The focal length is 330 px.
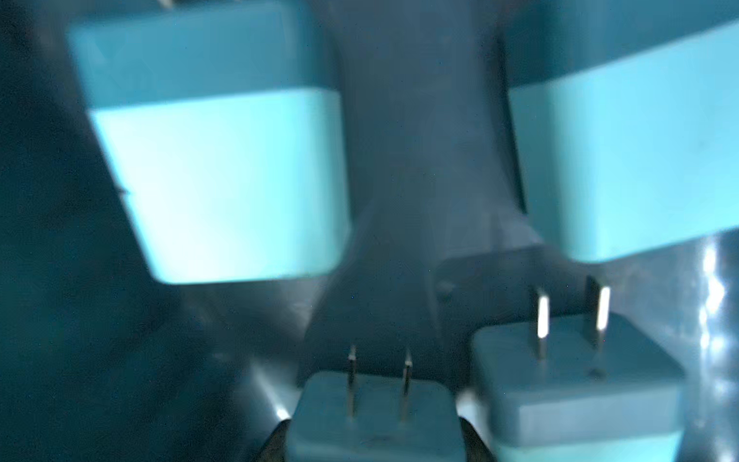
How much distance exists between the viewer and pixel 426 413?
79 mm

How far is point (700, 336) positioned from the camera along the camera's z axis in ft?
0.309

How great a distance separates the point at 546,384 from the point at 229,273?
7.3 centimetres

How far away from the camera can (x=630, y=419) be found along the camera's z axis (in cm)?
7.1

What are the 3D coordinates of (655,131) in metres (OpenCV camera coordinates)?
(0.047, -0.015, 0.054)

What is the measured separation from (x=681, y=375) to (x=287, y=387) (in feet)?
0.344

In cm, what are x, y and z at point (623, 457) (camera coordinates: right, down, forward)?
(5.9, 4.9, 7.3)

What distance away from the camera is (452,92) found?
0.070 meters

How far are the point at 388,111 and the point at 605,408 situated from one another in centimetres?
7.7

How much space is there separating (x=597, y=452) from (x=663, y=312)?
0.149ft

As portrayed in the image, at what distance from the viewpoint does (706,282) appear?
90mm

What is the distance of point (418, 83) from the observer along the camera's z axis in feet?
0.228

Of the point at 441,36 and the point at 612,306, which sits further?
the point at 612,306

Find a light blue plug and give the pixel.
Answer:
(374, 454)

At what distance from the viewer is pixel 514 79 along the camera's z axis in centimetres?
6.4

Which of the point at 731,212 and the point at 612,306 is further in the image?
the point at 612,306

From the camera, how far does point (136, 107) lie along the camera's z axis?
2.14 inches
